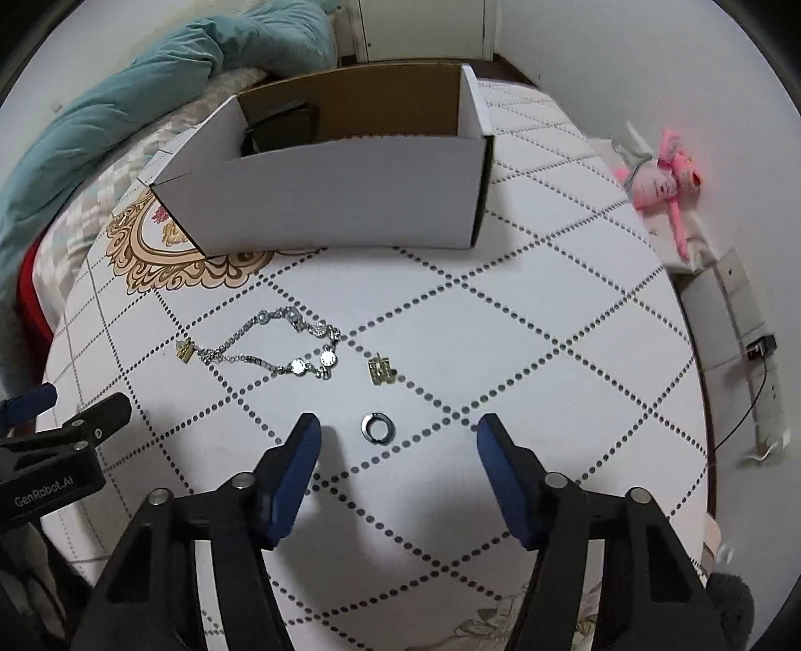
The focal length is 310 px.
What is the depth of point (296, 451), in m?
0.089
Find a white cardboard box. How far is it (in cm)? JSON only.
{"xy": [340, 196], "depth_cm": 13.0}
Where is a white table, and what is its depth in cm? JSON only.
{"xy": [550, 350], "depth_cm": 13.6}
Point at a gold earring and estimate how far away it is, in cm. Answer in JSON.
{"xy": [381, 370], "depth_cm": 13.8}
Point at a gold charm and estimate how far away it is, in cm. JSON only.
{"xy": [184, 350], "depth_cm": 15.0}
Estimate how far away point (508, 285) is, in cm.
15.1
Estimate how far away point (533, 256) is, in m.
0.158
